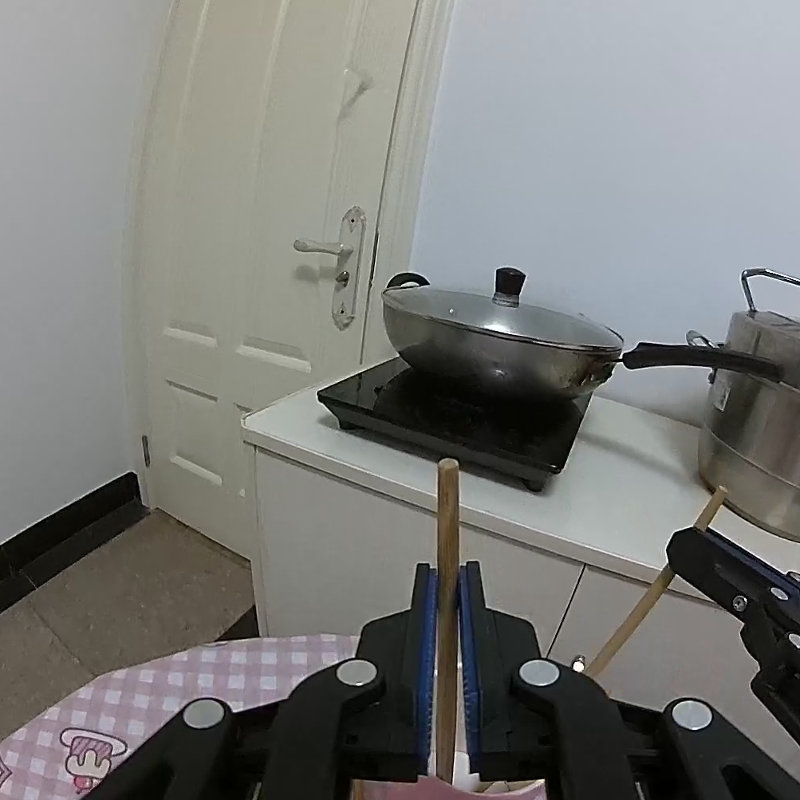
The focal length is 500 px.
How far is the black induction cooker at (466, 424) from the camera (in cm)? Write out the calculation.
Real span ≈ 28.0 cm
Edge pixels: (317, 396), (572, 445)
Apparent span = √((572 - 317)² + (445 - 396)²) = 260 px
Distance = focal length · real span / apparent span = 500 · 28.0 / 260 = 53.8 cm
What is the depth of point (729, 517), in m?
0.52
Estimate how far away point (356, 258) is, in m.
0.93
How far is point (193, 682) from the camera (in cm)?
29.8
